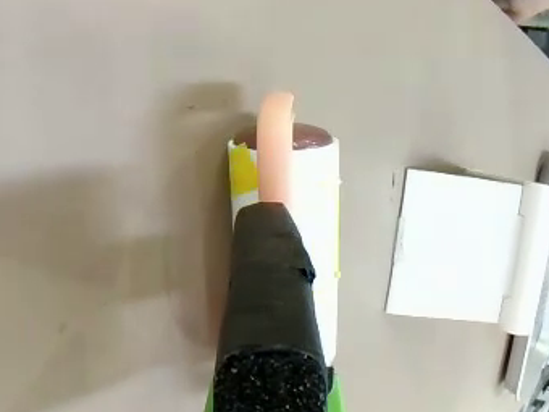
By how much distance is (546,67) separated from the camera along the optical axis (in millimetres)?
718

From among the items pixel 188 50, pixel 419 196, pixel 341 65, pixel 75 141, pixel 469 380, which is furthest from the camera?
pixel 469 380

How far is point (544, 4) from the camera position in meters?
0.769

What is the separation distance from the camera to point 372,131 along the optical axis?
1.143ft

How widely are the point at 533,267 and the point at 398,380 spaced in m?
0.145

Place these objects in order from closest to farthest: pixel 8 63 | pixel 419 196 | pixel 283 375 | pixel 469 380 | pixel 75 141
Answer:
pixel 283 375
pixel 8 63
pixel 75 141
pixel 419 196
pixel 469 380

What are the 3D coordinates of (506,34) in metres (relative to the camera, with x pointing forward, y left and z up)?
(0.553, -0.239, 0.174)

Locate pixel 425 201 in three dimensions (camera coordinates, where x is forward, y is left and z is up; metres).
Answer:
(0.394, -0.104, 0.004)

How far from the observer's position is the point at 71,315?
0.198 meters

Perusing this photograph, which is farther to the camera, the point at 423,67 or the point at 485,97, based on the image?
the point at 485,97

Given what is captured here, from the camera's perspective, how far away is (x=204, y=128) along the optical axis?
0.236 m

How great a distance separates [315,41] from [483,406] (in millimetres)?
629

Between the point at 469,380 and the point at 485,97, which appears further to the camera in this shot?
the point at 469,380

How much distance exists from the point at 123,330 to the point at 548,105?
0.713 metres

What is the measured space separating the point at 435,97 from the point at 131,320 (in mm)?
292

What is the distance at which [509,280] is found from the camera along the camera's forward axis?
0.394m

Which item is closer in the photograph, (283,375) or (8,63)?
(283,375)

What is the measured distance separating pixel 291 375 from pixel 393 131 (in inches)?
11.46

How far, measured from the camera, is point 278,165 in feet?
0.659

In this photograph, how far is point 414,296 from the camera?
401 millimetres

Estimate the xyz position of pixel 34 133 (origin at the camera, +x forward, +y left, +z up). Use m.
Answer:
(0.175, 0.076, 0.024)

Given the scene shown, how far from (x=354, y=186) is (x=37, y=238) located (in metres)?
0.203

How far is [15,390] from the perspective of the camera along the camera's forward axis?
18.3 cm
